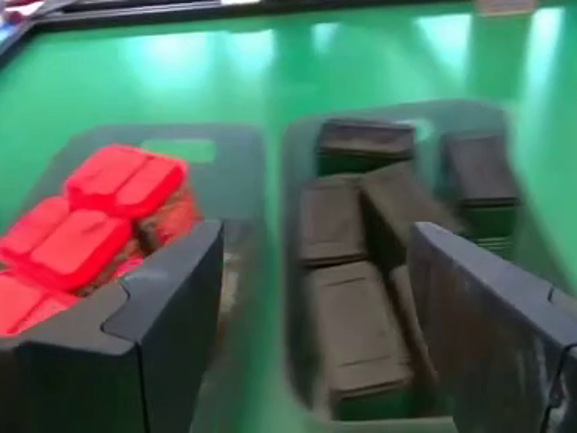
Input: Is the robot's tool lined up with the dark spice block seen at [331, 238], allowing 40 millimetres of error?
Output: no
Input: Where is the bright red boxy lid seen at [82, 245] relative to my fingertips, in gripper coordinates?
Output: 107 millimetres to the left; 73 millimetres down; 129 millimetres forward
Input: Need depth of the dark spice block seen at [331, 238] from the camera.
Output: 235 millimetres
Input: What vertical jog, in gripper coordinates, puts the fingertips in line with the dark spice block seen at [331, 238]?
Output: 59 millimetres down
